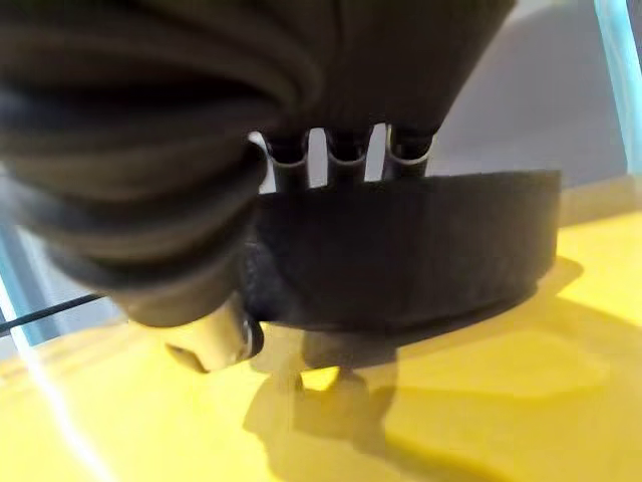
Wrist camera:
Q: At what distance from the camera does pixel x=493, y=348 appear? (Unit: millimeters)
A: 112 mm
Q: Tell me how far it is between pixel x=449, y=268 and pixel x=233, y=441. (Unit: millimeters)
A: 101 mm
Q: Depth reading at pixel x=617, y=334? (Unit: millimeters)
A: 100 mm
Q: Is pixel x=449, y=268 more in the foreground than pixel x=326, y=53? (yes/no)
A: no
